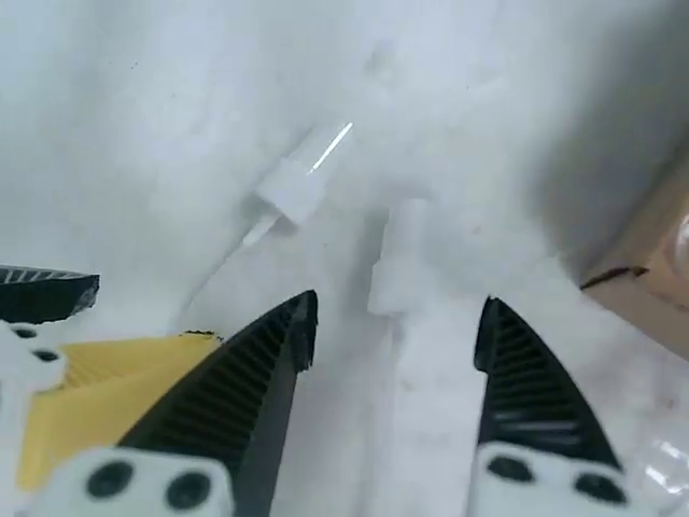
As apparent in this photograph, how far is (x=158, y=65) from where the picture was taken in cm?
21.4

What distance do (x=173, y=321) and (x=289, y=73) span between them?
0.111 meters

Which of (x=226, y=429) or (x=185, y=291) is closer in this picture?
(x=226, y=429)

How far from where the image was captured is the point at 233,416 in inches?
3.62

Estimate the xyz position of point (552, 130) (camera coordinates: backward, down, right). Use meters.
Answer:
(-0.180, -0.047, 0.073)

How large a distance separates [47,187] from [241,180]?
0.297 feet

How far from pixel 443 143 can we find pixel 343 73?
5.1 cm

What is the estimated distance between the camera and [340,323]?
17.7 cm

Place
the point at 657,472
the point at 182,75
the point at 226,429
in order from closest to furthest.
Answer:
1. the point at 226,429
2. the point at 657,472
3. the point at 182,75

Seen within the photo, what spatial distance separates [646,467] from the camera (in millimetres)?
154

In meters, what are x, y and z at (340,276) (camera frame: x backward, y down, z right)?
(-0.181, 0.007, -0.005)

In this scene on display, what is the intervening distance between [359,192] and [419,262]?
0.119 ft

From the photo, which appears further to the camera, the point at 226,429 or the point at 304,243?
the point at 304,243

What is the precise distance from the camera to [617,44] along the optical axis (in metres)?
0.183

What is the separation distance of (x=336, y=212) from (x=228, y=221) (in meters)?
0.044

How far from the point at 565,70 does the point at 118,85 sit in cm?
18.7

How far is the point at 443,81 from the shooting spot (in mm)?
191

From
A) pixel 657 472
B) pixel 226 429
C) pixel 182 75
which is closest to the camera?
pixel 226 429

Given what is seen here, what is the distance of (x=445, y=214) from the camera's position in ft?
0.592

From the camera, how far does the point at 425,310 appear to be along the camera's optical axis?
174mm

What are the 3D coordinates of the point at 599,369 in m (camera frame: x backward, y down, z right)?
(-0.162, 0.037, 0.081)

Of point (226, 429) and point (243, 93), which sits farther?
point (243, 93)

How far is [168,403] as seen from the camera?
92mm
